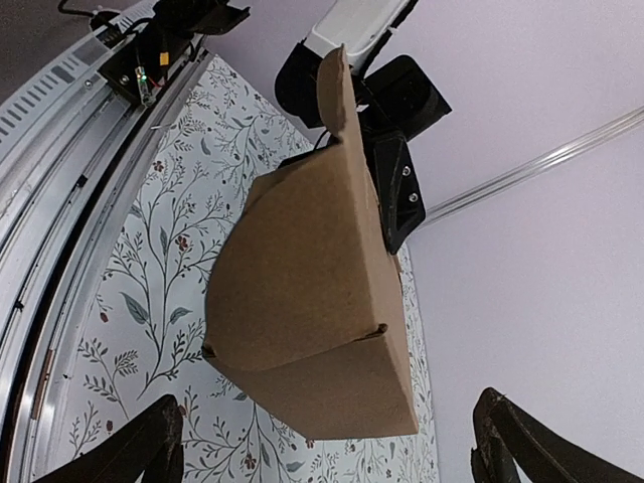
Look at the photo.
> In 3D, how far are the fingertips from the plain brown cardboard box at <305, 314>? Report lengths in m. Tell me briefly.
Close to 0.033 metres.
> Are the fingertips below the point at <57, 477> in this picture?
No.
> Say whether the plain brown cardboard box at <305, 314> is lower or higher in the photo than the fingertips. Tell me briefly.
The plain brown cardboard box at <305, 314> is higher in the photo.
